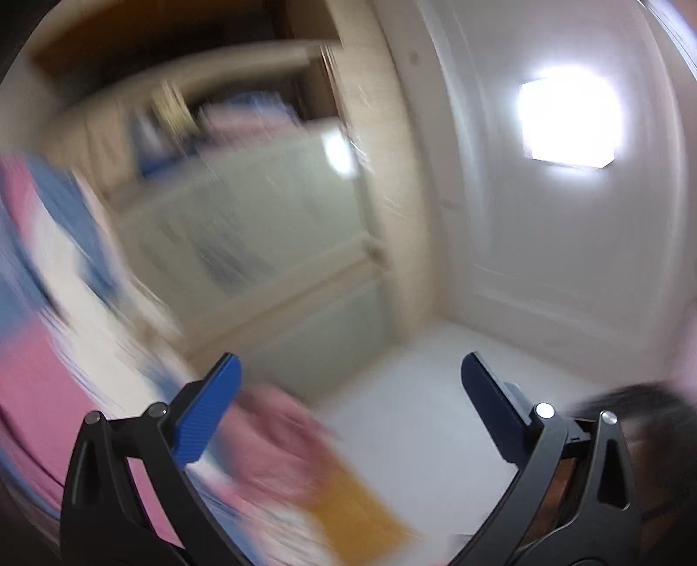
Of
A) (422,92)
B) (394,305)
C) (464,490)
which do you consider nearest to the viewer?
(464,490)

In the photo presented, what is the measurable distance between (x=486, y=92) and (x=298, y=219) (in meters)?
1.480

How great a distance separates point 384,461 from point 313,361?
0.860m

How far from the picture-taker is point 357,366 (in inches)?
80.77

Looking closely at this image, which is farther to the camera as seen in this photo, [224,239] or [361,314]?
[361,314]

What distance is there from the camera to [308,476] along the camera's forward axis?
3.844 feet

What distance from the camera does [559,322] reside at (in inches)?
58.97

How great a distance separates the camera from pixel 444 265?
2.275 meters

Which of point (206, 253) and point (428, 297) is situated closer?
point (206, 253)

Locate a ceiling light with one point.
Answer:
(569, 118)

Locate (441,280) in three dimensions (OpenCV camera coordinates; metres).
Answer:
(0.855, 0.029, 2.376)

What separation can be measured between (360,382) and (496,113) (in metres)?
2.252

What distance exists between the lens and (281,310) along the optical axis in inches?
63.15

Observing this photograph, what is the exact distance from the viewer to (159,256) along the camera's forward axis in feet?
3.760

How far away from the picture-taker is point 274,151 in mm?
1353

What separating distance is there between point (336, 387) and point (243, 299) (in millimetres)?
1046

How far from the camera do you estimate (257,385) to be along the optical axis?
1.610 metres

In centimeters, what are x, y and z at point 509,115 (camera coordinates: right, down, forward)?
(99.3, -100.8, 122.0)
